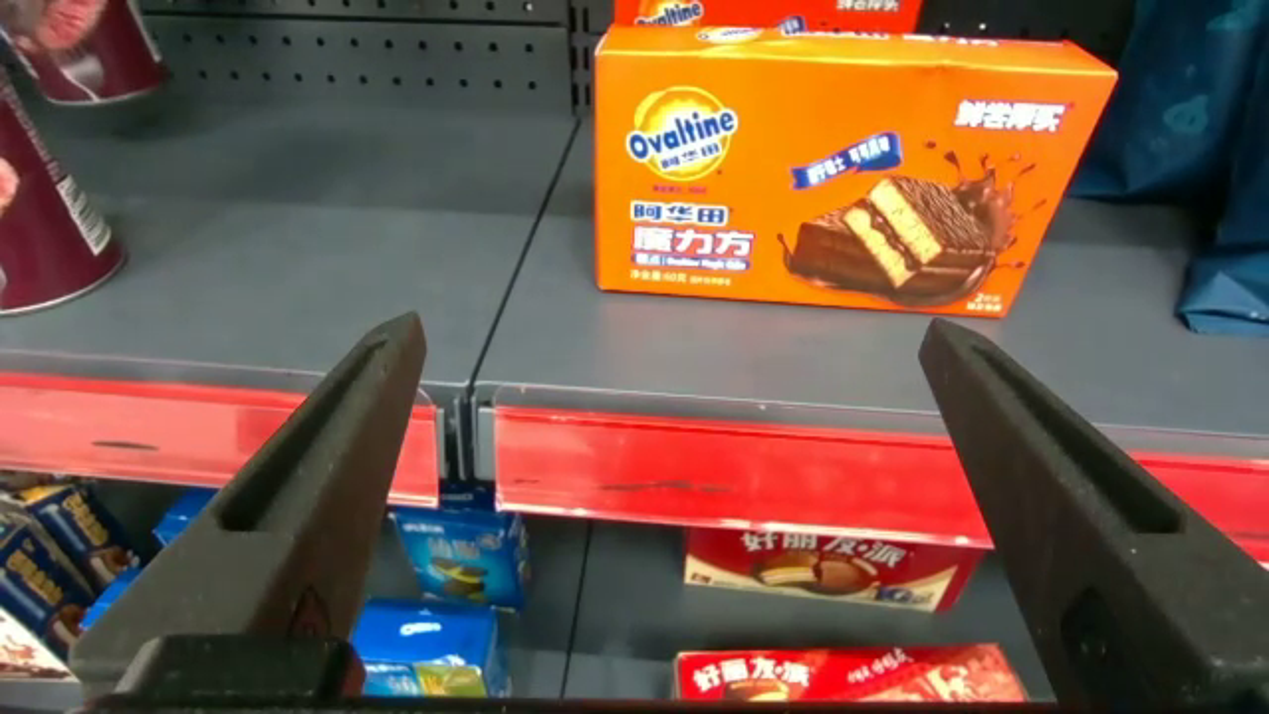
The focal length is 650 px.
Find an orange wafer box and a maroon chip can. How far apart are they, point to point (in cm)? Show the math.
Orange wafer box: at (843, 169), depth ≈ 24.3 cm
Maroon chip can: at (40, 199), depth ≈ 26.5 cm
Difference in the image plane ≈ 32.3 cm
Depth difference = 26.5 − 24.3 = 2.2 cm
Total distance = √(difference in the image plane² + depth difference²) = √(32.3² + 2.2²) = 32.4 cm
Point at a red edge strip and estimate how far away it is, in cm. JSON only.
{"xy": [754, 476], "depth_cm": 24.0}
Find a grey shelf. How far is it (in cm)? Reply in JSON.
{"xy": [298, 278], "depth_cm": 29.8}
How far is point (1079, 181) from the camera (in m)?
0.365
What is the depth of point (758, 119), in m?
0.236
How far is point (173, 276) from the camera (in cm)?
29.9
